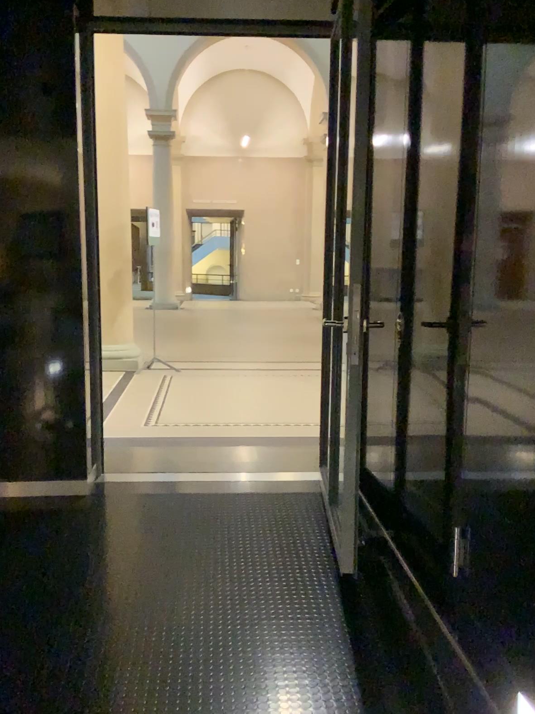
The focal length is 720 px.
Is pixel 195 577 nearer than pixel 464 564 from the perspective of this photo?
No

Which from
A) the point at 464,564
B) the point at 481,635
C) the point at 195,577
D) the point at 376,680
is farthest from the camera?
the point at 195,577

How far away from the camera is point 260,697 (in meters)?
2.33

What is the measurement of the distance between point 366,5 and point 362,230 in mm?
819

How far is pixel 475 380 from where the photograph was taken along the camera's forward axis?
2.24 metres

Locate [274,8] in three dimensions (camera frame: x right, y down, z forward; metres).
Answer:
(0.04, -1.95, 4.05)

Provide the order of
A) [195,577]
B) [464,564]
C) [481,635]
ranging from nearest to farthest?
1. [481,635]
2. [464,564]
3. [195,577]

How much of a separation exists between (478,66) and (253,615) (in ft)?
6.79

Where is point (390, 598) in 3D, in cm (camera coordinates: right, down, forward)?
(49, 97, 291)

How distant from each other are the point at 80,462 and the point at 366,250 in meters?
2.08

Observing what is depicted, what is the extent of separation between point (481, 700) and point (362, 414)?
118 cm

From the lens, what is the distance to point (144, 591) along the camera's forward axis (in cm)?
295

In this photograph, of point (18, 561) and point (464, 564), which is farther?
point (18, 561)

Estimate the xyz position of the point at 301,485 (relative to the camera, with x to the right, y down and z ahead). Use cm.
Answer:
(20, 76, 427)

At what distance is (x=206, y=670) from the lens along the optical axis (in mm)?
2457

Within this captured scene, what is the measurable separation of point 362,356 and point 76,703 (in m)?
1.60

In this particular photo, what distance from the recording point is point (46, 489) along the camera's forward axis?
394cm

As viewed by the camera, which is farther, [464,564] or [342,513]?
[342,513]

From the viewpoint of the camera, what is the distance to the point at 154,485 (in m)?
4.24

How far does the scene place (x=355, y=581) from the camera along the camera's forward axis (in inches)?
121

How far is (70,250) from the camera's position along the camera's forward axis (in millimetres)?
3815

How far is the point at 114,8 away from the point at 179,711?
368 cm

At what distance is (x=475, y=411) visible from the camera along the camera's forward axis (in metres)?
2.25
